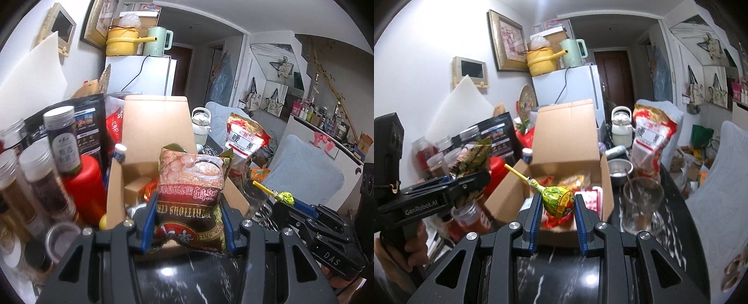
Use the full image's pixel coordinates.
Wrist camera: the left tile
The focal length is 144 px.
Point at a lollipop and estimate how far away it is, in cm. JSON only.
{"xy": [284, 197], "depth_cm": 13.6}
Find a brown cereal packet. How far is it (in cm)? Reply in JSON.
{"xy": [190, 187], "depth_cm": 8.8}
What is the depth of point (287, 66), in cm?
171.0
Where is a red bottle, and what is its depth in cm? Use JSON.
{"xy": [86, 187], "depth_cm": 22.0}
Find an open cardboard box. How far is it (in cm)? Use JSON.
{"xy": [117, 178], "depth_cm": 30.2}
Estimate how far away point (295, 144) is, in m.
0.639
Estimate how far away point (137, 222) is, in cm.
7.8
